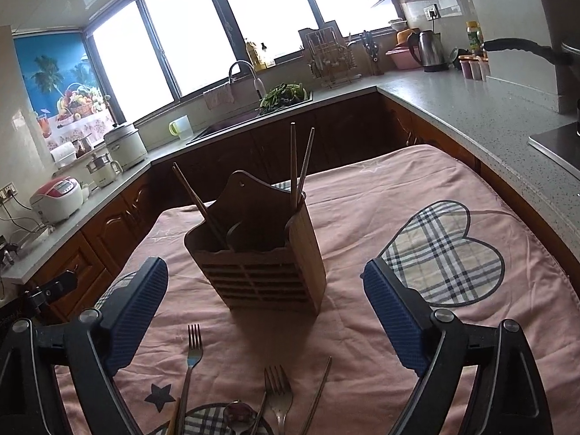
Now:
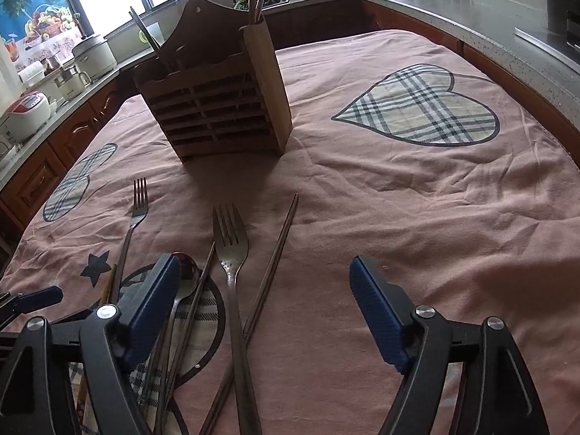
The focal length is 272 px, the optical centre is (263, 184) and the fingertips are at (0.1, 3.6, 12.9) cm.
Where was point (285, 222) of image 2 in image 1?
[320, 381]
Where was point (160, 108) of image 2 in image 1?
[211, 272]
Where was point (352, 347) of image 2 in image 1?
out of view
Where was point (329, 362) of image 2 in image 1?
out of view
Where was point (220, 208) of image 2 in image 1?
[270, 369]
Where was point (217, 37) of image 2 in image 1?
[260, 213]
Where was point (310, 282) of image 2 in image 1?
[337, 424]
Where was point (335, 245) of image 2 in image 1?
[357, 401]
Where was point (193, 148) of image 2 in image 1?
[240, 302]
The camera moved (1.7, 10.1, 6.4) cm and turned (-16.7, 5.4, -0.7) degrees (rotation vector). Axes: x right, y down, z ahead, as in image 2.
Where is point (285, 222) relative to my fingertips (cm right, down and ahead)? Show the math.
Same point in image 1: (320, 381)
Lens distortion: too large to triangulate
Estimated depth ≈ 21.5 cm
Right of the camera = (x - centre x) · depth / focal length = (285 - 263) · 21.5 / 272 = 1.7 cm
Down from the camera = (y - centre y) · depth / focal length = (222 - 184) · 21.5 / 272 = 3.0 cm
Offset = (right, down, depth) - fingertips = (1.7, 3.0, 21.5) - (0.1, 3.6, 12.9) = (1.6, -0.6, 8.6) cm
Between the fingers? no
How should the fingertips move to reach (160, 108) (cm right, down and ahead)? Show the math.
Same point in image 1: (211, 272)
Lens distortion: too large to triangulate
Estimated depth ≈ 29.3 cm
Right of the camera ≈ -12.1 cm
Down from the camera ≈ -8.9 cm
Offset = (right, down, depth) - fingertips = (-12.1, -8.9, 29.3) - (0.1, 3.6, 12.9) = (-12.2, -12.5, 16.4) cm
Between the fingers? no
